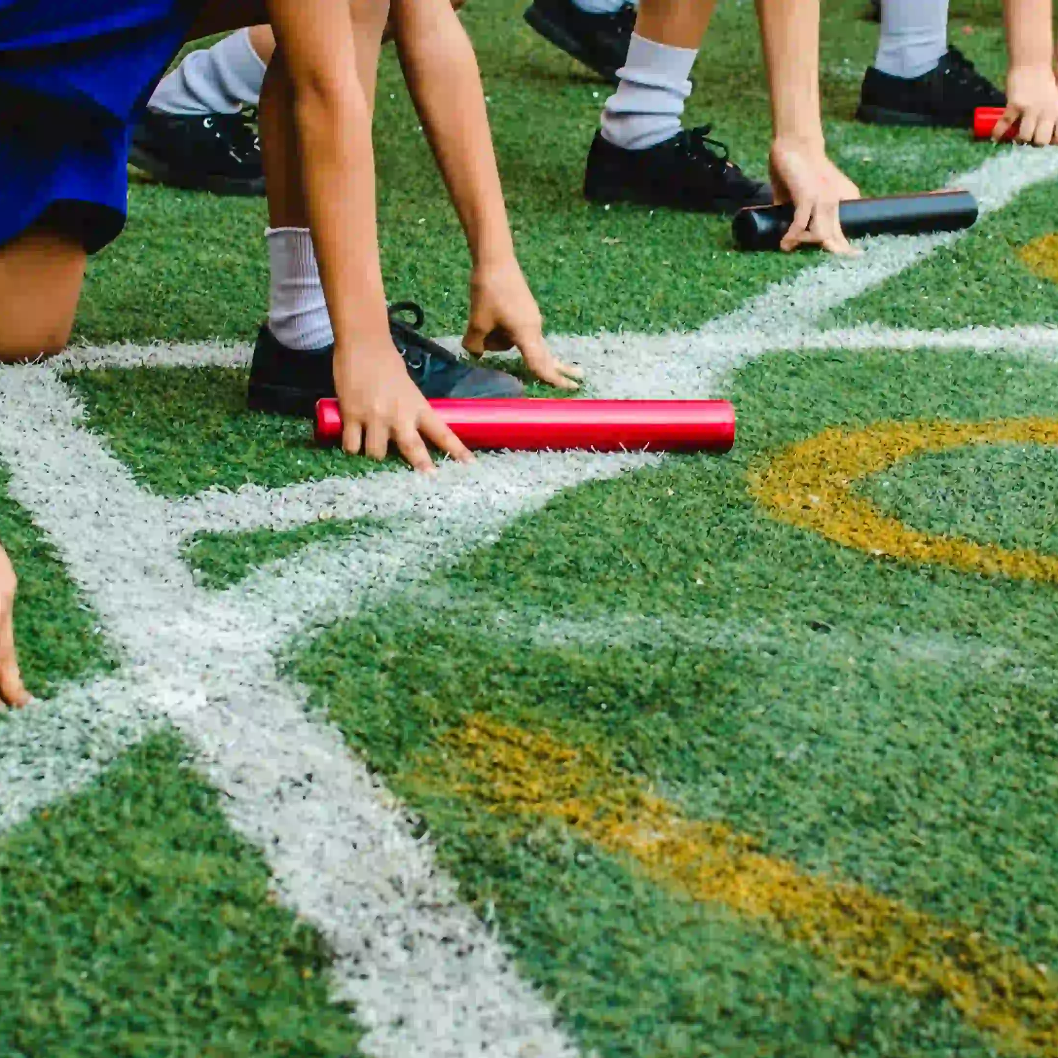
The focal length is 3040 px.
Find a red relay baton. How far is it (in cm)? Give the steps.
Location: (570, 421)
Edges: (315, 421), (735, 427)
Span in pixels = sqrt((735 - 315)^2 + (427 - 421)^2) = 420 px
Physical span ≈ 30.7 cm
Depth = focal length * physical span / span in pixels = 3040 * 30.7 / 420 = 222.2 cm
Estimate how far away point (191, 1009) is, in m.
1.486
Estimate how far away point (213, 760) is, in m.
1.703
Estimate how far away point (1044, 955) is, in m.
1.544
